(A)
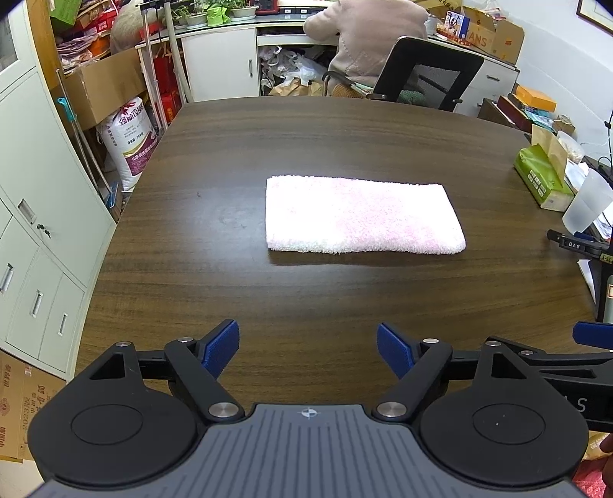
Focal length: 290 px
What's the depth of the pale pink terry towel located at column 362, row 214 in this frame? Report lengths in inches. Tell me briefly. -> Estimated at 14.5in.
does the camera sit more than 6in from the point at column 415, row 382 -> Nope.
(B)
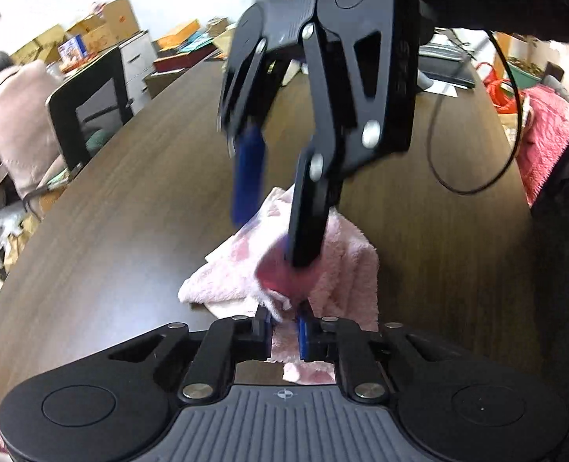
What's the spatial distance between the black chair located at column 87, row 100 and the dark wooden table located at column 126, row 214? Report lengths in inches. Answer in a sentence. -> It's about 26.6in.
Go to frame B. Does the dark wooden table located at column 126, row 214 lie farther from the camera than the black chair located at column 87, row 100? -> Nope.
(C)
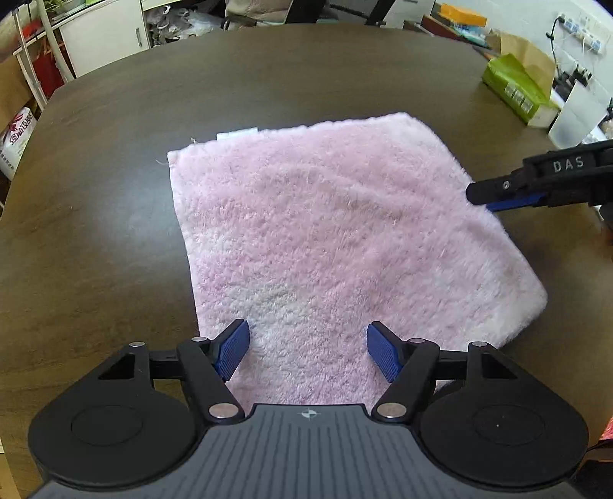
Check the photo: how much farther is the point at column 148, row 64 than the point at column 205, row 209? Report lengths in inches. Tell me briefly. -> Roughly 4.8in.
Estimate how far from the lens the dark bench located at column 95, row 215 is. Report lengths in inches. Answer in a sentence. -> It's roughly 7.6in from the lens.
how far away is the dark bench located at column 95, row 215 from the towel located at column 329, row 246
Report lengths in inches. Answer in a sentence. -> That's roughly 7.8in.
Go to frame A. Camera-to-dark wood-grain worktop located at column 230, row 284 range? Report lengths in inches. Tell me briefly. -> 12.8in.
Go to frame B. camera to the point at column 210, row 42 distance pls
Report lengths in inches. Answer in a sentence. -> It's about 49.8in away.
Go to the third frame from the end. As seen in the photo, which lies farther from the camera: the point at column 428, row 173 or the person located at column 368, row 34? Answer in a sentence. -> The person located at column 368, row 34 is farther.
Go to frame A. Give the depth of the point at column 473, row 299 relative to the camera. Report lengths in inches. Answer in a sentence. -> I'd estimate 12.8in.
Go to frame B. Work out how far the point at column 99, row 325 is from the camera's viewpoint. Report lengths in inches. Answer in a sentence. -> The camera is 10.7in from the point at column 99, row 325.
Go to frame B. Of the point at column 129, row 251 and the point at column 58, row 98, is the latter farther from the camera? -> Yep.
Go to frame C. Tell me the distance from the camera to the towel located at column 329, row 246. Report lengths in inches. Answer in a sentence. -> It's about 7.4in away.
